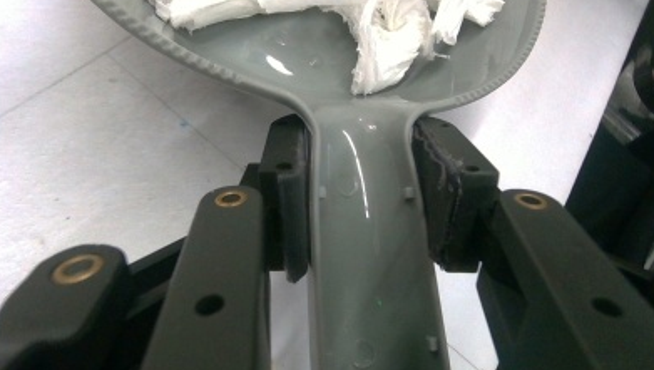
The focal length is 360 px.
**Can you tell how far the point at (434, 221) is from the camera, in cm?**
8.6cm

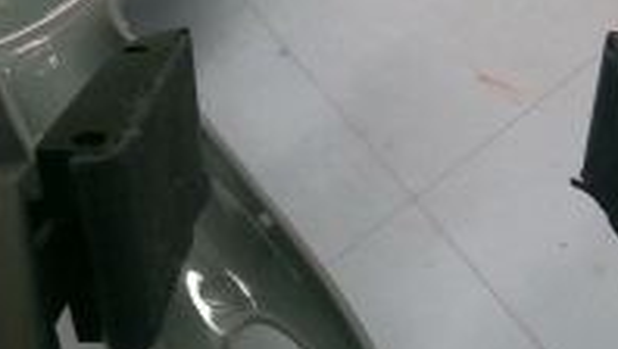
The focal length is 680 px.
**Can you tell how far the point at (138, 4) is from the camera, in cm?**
17.3cm

